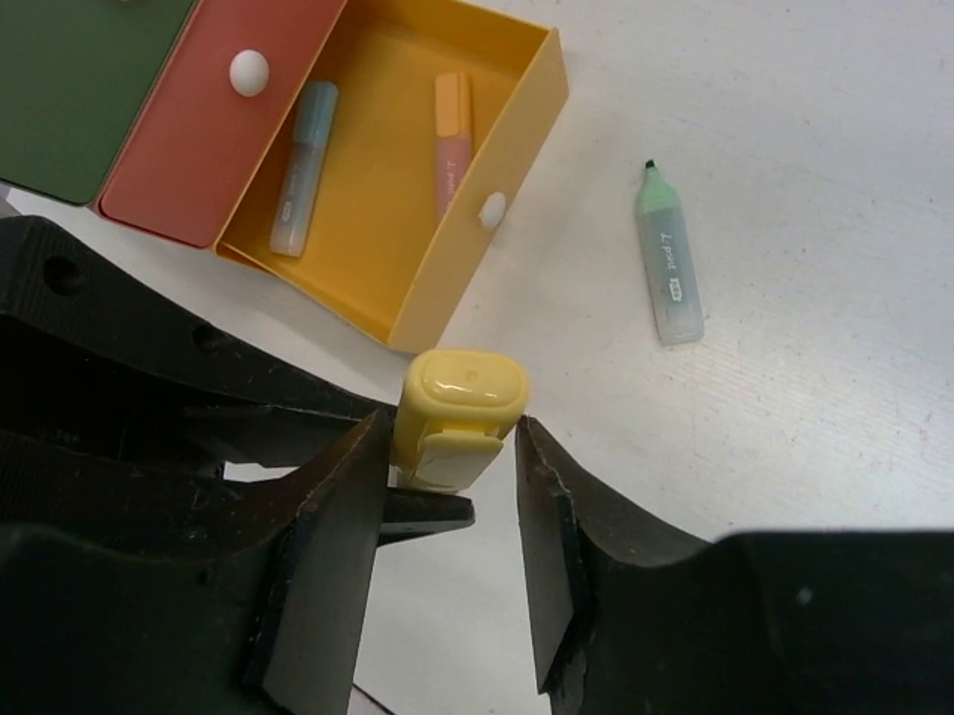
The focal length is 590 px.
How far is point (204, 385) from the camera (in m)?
0.13
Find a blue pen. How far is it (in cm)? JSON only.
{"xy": [319, 97], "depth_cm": 37.8}
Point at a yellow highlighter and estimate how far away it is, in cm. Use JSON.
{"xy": [465, 398], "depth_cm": 10.3}
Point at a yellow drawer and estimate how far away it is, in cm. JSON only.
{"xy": [389, 268], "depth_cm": 37.4}
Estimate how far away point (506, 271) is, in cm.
35.4
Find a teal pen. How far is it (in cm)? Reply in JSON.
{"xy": [674, 291], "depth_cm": 31.1}
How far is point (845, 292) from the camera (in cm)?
29.8
